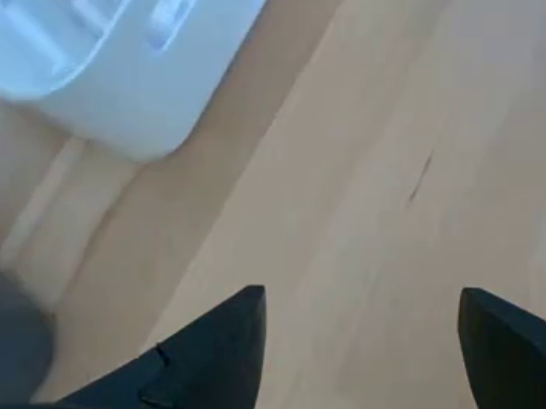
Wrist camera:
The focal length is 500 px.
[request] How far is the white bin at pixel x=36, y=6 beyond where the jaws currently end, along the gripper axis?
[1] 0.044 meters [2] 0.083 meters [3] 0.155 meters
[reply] [3] 0.155 meters
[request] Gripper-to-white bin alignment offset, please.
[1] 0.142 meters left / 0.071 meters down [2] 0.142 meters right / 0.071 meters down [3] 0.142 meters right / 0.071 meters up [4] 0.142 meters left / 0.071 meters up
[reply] [4] 0.142 meters left / 0.071 meters up
